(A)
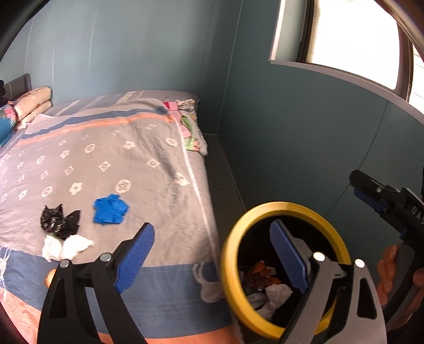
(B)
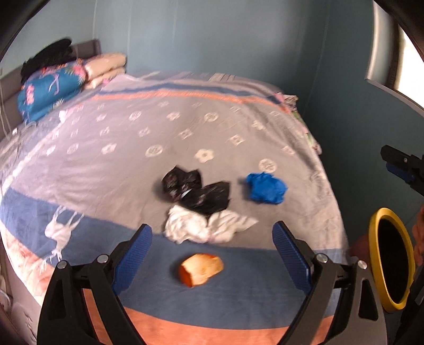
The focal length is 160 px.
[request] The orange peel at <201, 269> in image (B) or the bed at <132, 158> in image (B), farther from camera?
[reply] the bed
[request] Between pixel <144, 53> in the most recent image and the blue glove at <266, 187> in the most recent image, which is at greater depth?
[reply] pixel <144, 53> in the most recent image
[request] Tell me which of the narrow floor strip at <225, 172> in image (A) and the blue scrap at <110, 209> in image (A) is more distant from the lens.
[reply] the narrow floor strip
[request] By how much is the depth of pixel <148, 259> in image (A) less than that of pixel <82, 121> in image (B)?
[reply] 9.3 inches
